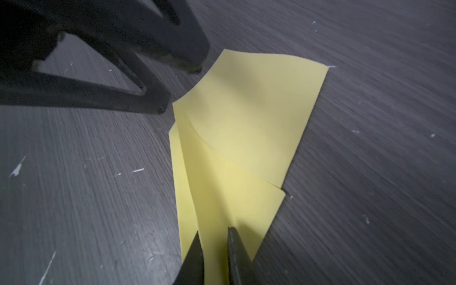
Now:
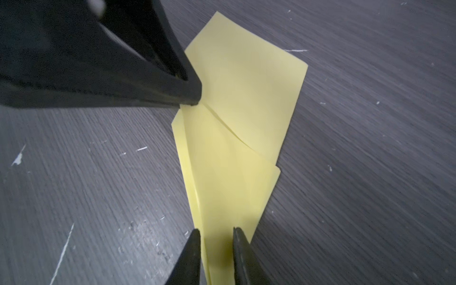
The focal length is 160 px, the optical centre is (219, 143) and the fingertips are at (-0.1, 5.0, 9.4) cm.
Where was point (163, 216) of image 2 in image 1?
[152, 256]
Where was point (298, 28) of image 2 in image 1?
[324, 41]
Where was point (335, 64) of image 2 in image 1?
[371, 84]
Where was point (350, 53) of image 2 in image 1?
[391, 71]
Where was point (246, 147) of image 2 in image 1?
[247, 174]
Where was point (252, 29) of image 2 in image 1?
[270, 43]
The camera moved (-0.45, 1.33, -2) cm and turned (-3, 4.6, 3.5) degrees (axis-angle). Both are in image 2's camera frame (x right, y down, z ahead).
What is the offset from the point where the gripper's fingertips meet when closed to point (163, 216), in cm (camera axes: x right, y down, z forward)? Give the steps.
Same point in image 1: (152, 256)
Lens distortion: small
Corrected for the turn = (152, 256) rotated by (3, -4.6, -3.5) degrees = (146, 252)
Disparity in y = 252 - 216 = 36 px
Pixels from centre = 252 - 143 = 109 px
Depth = (focal length · move down - pixels from centre · move ahead) / disparity = (160 · 1.33 - 109 · (-2)) / 36 = (212.8 - (-218)) / 36 = 430.8 / 36 = 12.0 cm
Right of the camera ≈ -4.1 cm
Down from the camera ≈ 5.1 cm
From the fingertips = (right, down, depth) - fingertips = (-4.1, 5.1, 12.0) - (-0.1, 5.0, 9.4) = (-4.0, 0.1, 2.6) cm
Would the fingertips close on that exact spot? no
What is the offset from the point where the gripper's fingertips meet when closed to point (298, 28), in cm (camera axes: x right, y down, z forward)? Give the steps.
Same point in image 1: (324, 41)
Lens distortion: small
Corrected for the turn = (324, 41) rotated by (3, -4.6, -3.5) degrees = (303, 28)
Disparity in x = 303 - 298 = 5 px, too small to triangulate
Depth ≈ 17.0 cm
Right of the camera ≈ 8.5 cm
Down from the camera ≈ -11.5 cm
From the fingertips = (right, down, depth) - fingertips = (8.5, -11.5, 17.0) - (-0.1, 5.0, 9.4) = (8.6, -16.5, 7.6) cm
Would the fingertips close on that exact spot? no
